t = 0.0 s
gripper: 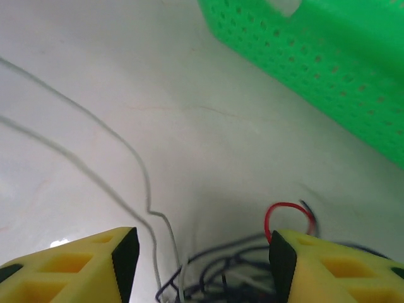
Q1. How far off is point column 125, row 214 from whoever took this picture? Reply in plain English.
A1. In camera coordinates, point column 125, row 214 has a depth of 5.9 inches.

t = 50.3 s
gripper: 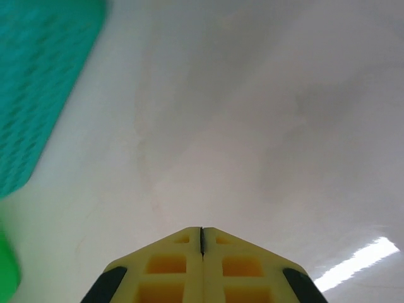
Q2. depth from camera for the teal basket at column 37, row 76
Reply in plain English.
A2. By my estimate, the teal basket at column 37, row 76 is 5.7 inches from the camera.

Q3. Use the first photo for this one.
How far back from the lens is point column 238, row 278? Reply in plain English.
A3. The depth of point column 238, row 278 is 5.4 inches.

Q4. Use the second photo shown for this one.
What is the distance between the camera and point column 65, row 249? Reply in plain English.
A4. Along the camera's viewing axis, point column 65, row 249 is 9.1 inches out.

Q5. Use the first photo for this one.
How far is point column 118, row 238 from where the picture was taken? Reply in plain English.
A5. Point column 118, row 238 sits 3.1 inches from the camera.

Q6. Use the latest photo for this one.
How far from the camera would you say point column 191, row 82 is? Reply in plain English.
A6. The depth of point column 191, row 82 is 5.9 inches.

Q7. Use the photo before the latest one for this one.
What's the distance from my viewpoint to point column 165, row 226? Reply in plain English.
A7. Relative to the camera, point column 165, row 226 sits at a depth of 5.8 inches.

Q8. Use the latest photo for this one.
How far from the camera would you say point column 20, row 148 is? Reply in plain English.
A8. From where the picture was taken, point column 20, row 148 is about 7.1 inches away.

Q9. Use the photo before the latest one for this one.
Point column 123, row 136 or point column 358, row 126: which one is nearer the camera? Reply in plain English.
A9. Depth-wise, of point column 123, row 136 and point column 358, row 126, the nearer is point column 358, row 126.

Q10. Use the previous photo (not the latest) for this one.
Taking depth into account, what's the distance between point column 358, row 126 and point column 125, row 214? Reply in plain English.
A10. The distance separating point column 358, row 126 and point column 125, row 214 is roughly 5.7 inches.

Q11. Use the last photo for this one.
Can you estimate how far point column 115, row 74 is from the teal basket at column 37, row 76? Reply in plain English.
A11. Point column 115, row 74 lies at a distance from the teal basket at column 37, row 76 of about 1.9 inches.

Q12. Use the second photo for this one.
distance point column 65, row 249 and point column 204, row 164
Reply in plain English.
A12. Point column 65, row 249 and point column 204, row 164 sit about 6.8 inches from each other.

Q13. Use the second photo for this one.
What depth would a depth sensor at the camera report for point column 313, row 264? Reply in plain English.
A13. The distance from the camera to point column 313, row 264 comes out to 5.3 inches.

